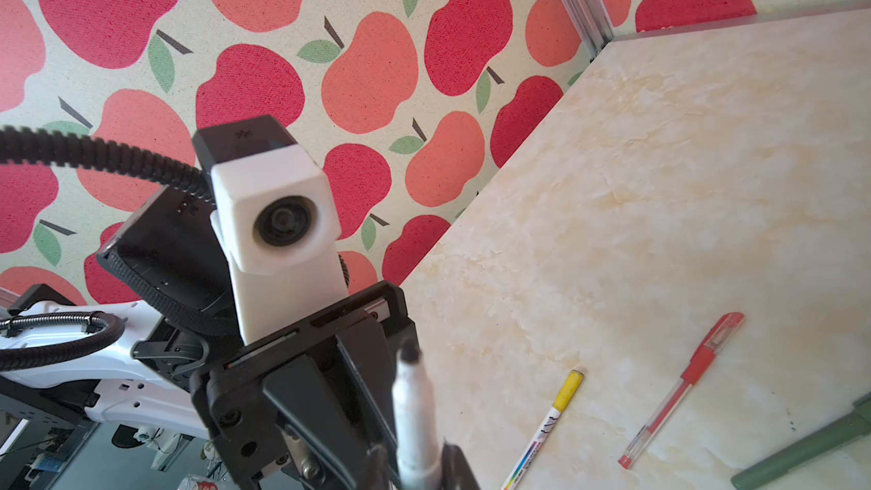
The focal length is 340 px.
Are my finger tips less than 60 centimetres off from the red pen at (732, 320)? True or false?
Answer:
true
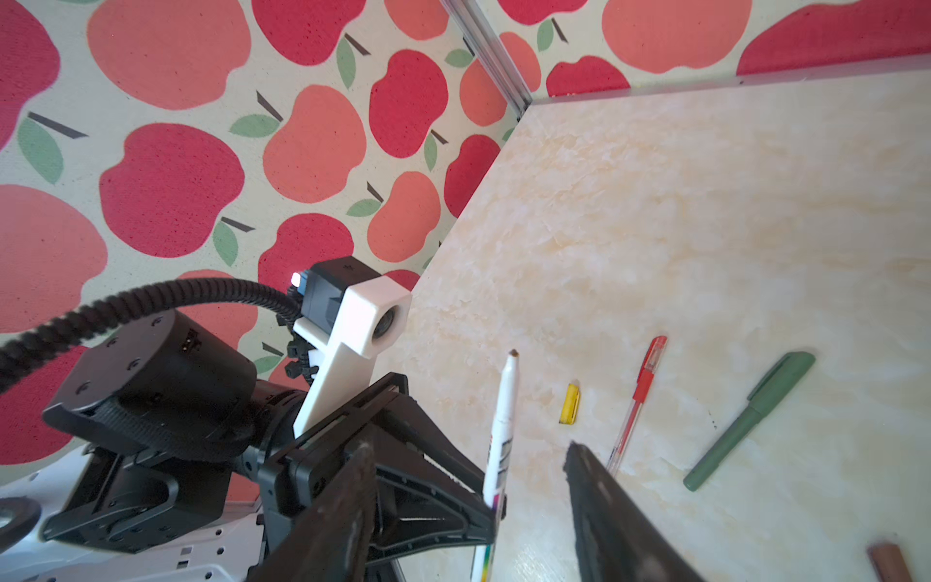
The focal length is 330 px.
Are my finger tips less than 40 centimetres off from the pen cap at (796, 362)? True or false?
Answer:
true
